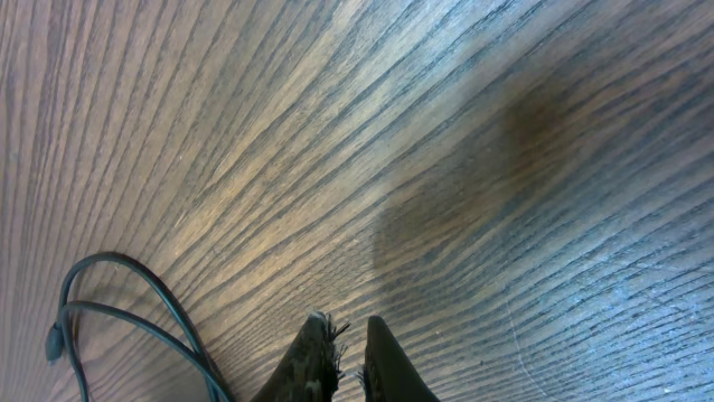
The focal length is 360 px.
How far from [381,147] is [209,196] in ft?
0.260

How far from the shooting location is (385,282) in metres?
0.128

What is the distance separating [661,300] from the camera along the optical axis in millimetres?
95

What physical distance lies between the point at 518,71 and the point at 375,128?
0.138 ft

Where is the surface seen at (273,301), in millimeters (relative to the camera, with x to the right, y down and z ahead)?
(-35, 43, 154)

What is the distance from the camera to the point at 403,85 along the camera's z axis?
0.104 metres

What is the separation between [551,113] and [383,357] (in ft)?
0.236

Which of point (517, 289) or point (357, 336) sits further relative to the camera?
point (357, 336)

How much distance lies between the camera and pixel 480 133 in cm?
10.0

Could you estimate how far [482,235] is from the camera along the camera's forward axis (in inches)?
4.29

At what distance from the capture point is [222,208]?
5.87 inches

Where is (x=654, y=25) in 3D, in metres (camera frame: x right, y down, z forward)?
(0.065, -0.038, 0.079)

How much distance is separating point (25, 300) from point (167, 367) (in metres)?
0.144

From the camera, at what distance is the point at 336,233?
130 millimetres

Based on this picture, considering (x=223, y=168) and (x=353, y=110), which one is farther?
(x=223, y=168)

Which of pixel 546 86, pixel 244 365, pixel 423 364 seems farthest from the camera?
pixel 244 365

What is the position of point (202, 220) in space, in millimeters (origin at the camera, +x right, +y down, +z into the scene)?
(-67, 8, 156)

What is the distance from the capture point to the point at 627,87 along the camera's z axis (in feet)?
0.276

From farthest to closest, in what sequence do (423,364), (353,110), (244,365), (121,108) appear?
(244,365) > (121,108) > (423,364) > (353,110)

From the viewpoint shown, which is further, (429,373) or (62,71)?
(62,71)

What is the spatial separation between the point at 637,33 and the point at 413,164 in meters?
0.060

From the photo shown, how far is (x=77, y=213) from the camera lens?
0.639 ft

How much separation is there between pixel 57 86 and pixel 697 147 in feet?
0.783
